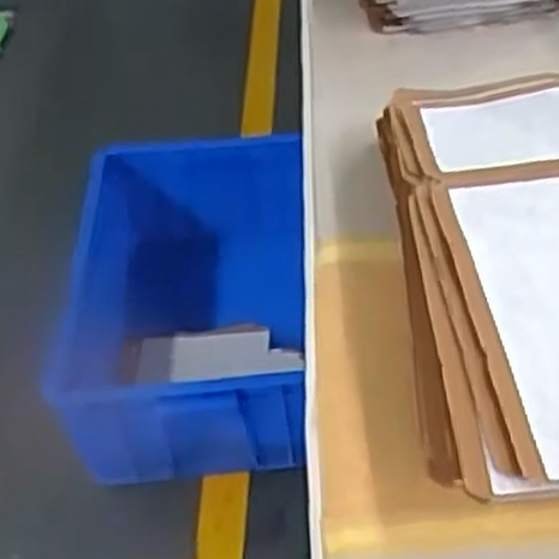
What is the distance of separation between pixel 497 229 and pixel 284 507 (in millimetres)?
809

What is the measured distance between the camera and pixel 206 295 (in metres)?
1.608

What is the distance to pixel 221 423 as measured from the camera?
1.167m

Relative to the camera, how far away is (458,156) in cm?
45.7

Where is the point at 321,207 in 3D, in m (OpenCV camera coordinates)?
(0.025, -0.043, 0.551)

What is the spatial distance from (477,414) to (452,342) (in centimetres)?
4.1

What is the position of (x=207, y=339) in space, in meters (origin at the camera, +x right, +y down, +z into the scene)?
(-0.102, 0.085, 1.356)

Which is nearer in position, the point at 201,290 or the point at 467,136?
the point at 467,136

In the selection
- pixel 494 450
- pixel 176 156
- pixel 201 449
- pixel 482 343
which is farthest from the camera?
pixel 176 156

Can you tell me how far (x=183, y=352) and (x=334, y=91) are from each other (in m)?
0.809

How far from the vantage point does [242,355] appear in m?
1.340

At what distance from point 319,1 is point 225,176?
838 mm

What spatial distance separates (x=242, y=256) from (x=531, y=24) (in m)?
0.961

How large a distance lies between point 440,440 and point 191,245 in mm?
1232

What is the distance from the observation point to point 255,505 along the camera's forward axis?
3.814 feet

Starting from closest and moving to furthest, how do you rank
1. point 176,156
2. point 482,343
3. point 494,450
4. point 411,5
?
1. point 494,450
2. point 482,343
3. point 411,5
4. point 176,156

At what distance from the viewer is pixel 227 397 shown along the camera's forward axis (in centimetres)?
113.4

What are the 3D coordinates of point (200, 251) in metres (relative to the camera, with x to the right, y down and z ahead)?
(-0.133, -0.048, 1.576)

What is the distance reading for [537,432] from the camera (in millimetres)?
343

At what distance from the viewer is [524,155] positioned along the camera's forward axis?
0.449 m

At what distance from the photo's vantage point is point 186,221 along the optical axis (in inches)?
61.12

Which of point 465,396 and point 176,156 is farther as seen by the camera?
point 176,156

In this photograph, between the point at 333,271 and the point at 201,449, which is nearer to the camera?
the point at 333,271
